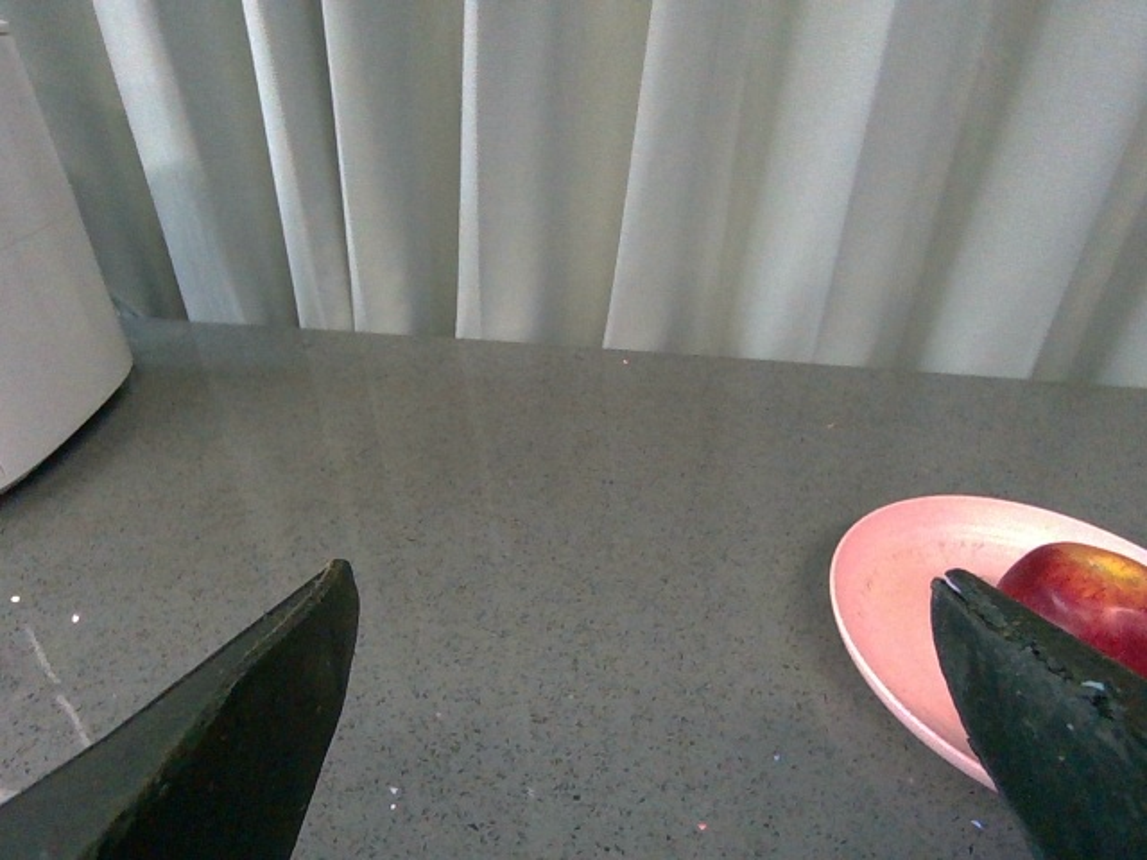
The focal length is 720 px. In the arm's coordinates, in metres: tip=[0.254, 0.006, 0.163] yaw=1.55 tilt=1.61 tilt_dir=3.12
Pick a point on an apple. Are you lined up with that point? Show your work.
Apple: at (1088, 590)
Spot straight below the gripper: below the image
Error right in the image ~ 0.245 m
Error up in the image ~ 0.187 m
Image right, in the arm's axes = (cos(yaw), sin(yaw)) = (cos(1.55), sin(1.55)) = (0.021, 1.000)
Image up, in the arm's axes = (-sin(yaw), cos(yaw)) = (-1.000, 0.021)
Move = error right * image right + error up * image up = 0.245 * (0.021, 1.000) + 0.187 * (-1.000, 0.021) = (-0.182, 0.249) m
Target = tip + move = (0.254, 0.006) + (-0.182, 0.249) = (0.072, 0.255) m
Distance to move = sqrt((-0.182)**2 + 0.249**2) = 0.308 m
Lined up (within 0.02 m)? 0.308 >= 0.02, so no
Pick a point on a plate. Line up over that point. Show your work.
Plate: at (889, 556)
Spot straight below the gripper: below the image
Error right in the image ~ 0.202 m
Error up in the image ~ 0.288 m
Image right, in the arm's axes = (cos(yaw), sin(yaw)) = (cos(1.55), sin(1.55)) = (0.021, 1.000)
Image up, in the arm's axes = (-sin(yaw), cos(yaw)) = (-1.000, 0.021)
Move = error right * image right + error up * image up = 0.202 * (0.021, 1.000) + 0.288 * (-1.000, 0.021) = (-0.284, 0.208) m
Target = tip + move = (0.254, 0.006) + (-0.284, 0.208) = (-0.030, 0.214) m
Distance to move = sqrt((-0.284)**2 + 0.208**2) = 0.352 m
Lined up before the move (within 0.02 m)? 0.352 >= 0.02, so no
